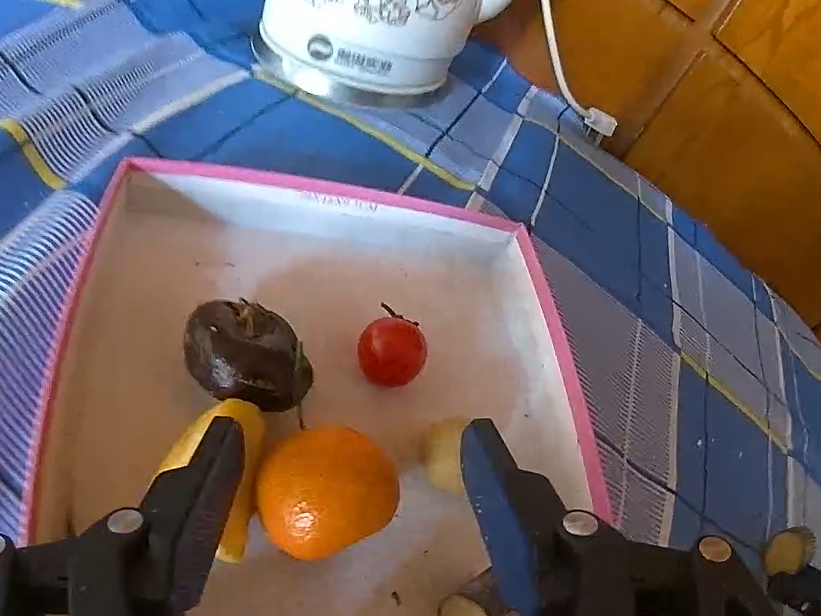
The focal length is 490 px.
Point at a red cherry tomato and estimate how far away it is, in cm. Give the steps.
Location: (392, 353)
Opposite edges: (372, 384), (410, 319)
Apparent size = √((410 - 372)² + (384 - 319)²) = 75 px
Physical size ≈ 2.8 cm
Distance = focal length × physical size / apparent size = 490 × 2.8 / 75 = 18.3 cm
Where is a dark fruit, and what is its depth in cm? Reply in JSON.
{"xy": [247, 355], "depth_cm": 14.0}
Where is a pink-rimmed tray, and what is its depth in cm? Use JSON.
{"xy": [322, 191], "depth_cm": 20.0}
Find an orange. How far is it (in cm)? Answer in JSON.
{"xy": [325, 492], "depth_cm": 11.8}
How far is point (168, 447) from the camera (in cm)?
14.7
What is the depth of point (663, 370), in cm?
25.3
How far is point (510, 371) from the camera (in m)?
0.205
